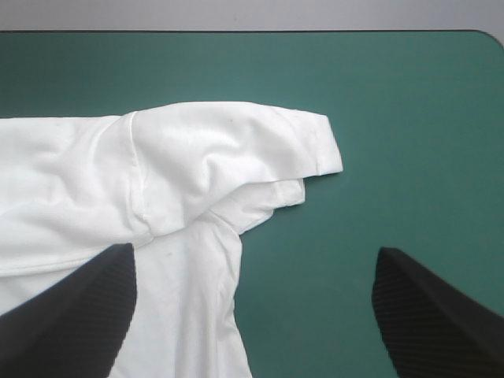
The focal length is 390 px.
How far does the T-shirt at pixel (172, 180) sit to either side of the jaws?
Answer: left by 6.5cm
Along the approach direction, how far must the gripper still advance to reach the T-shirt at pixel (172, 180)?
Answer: 18.3cm
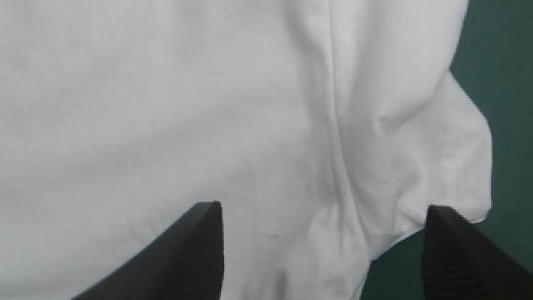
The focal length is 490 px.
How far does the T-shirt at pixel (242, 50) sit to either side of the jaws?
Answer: left by 3.9cm
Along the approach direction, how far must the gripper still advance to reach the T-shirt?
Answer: 13.5cm
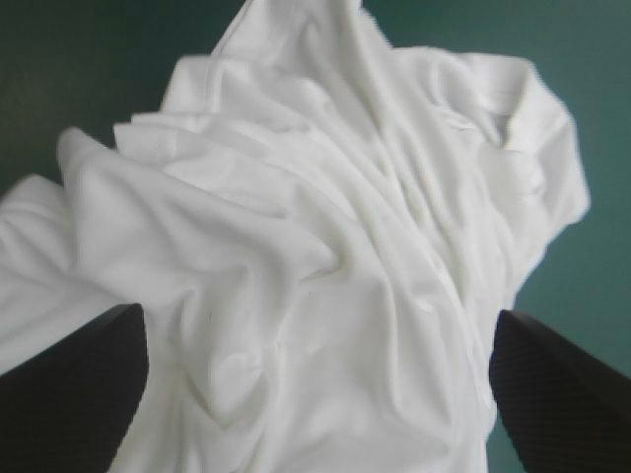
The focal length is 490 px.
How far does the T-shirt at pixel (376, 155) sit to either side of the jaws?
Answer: right by 2.5cm
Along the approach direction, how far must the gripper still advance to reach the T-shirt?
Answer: 10.1cm
